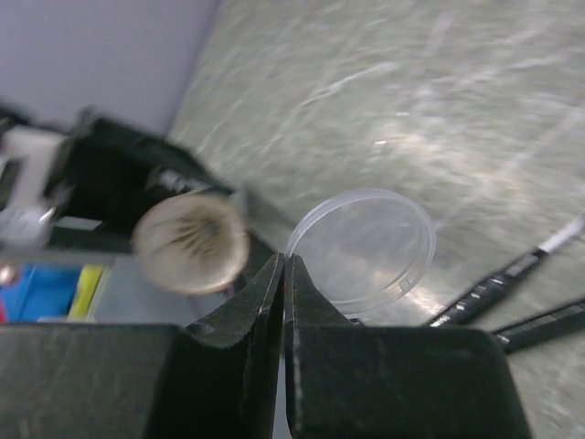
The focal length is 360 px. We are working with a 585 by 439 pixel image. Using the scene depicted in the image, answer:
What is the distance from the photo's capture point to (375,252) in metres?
0.172

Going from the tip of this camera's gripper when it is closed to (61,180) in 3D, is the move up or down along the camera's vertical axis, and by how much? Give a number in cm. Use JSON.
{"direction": "up", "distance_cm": 4.7}

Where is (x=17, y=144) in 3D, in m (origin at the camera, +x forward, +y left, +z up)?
(0.247, 0.196, 0.051)

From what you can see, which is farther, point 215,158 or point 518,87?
point 215,158

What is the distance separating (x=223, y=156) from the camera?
0.675 metres

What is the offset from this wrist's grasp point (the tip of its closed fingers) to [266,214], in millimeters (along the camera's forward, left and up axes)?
(436, 48, 24)

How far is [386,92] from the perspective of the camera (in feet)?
1.567

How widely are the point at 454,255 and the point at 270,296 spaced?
0.349 m

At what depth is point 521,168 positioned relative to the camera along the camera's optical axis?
1.204ft

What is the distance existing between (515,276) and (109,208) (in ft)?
1.267

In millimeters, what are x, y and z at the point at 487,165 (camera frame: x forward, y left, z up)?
(388, -204, 56)

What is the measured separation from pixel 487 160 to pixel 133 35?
0.685m

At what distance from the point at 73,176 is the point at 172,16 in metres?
0.596

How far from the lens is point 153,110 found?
2.614ft

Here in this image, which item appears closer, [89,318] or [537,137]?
[537,137]

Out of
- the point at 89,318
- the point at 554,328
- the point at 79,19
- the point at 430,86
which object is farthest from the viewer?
the point at 89,318

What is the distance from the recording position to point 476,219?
38.7cm

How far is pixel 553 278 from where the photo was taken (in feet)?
1.109

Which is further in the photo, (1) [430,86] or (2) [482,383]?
(1) [430,86]

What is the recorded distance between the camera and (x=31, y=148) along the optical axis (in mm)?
255

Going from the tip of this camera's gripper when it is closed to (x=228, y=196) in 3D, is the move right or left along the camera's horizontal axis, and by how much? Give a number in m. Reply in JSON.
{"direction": "left", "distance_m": 0.055}

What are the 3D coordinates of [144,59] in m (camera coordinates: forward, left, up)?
(0.735, 0.319, 0.325)

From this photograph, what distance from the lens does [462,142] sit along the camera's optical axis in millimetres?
408

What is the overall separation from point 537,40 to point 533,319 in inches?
11.27

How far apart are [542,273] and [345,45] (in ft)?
1.310

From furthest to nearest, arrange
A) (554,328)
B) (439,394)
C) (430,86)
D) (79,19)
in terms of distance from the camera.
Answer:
(79,19) → (430,86) → (554,328) → (439,394)

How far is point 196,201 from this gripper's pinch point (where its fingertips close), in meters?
0.106
